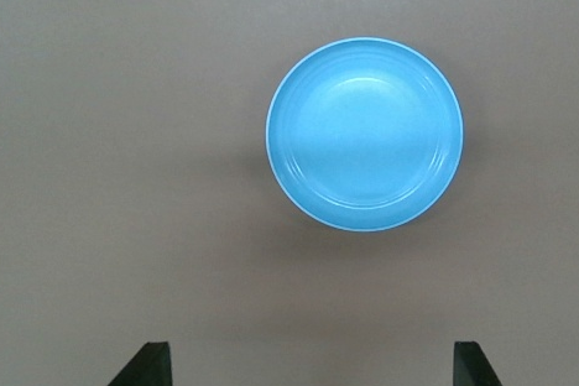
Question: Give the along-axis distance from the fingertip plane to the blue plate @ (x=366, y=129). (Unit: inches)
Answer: 13.4 in

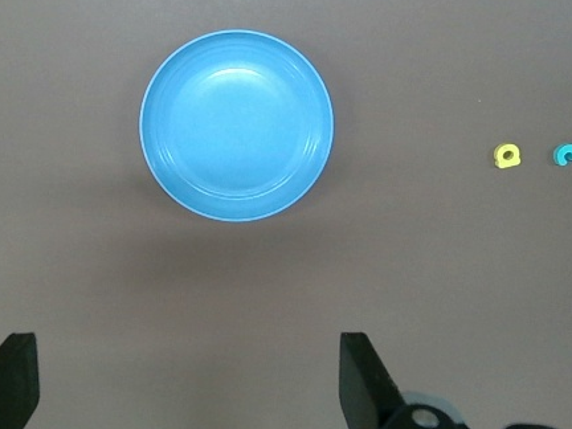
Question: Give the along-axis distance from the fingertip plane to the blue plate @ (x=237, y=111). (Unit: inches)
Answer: 15.0 in

